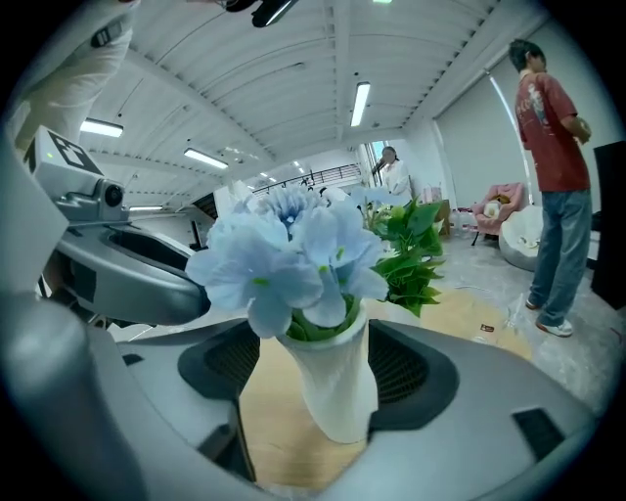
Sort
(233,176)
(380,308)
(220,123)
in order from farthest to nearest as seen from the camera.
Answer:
(233,176) > (220,123) > (380,308)

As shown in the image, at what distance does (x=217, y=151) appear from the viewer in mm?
2707

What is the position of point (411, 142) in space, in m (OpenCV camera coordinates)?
(2.658, -2.816, 2.971)

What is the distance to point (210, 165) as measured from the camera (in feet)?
10.473

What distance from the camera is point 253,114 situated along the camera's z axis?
6.569 ft

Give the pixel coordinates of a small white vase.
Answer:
[337,391]

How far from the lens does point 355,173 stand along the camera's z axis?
541.7cm

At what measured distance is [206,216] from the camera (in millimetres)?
5271

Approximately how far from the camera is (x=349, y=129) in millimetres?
3052

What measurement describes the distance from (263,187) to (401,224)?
556.6 centimetres

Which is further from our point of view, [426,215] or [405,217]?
[405,217]

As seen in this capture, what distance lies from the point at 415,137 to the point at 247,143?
4.074 metres

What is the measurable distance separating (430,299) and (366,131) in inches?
180.13

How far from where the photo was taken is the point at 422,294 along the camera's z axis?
26.0 centimetres

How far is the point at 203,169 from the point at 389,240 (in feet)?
15.704

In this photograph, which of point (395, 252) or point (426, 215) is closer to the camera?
point (426, 215)

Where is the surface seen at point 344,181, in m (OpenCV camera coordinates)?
(1.322, -2.634, 5.445)

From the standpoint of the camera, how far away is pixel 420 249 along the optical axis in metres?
0.265
